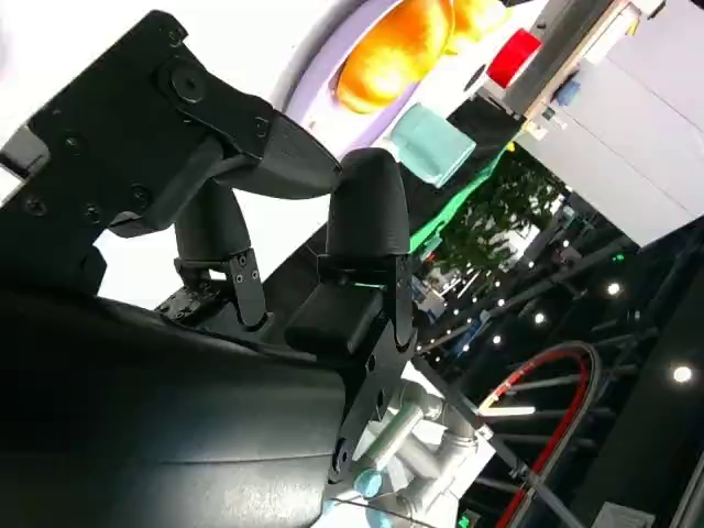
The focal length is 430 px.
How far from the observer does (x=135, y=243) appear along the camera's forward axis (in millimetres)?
298

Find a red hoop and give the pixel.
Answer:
(550, 385)
